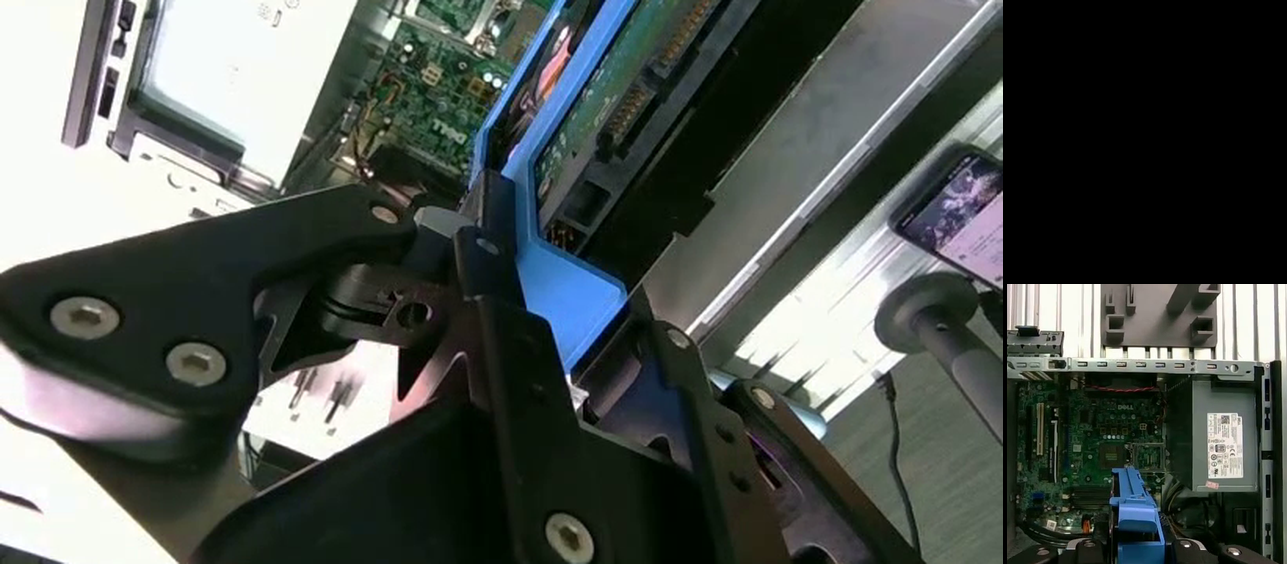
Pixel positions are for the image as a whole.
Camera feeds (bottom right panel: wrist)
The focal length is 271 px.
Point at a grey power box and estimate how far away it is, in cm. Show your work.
Position in the image: (1223, 435)
Edge pixels: (1219, 379), (1219, 491)
Span in pixels = 491 - 379 = 112 px
Actual span ~ 13.1 cm
Distance = focal length * actual span / span in pixels = 271 * 13.1 / 112 = 31.7 cm
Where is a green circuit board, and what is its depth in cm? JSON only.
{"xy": [1089, 447], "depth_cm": 45.6}
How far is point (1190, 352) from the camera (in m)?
0.48
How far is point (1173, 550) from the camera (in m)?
0.11
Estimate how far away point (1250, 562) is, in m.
0.10
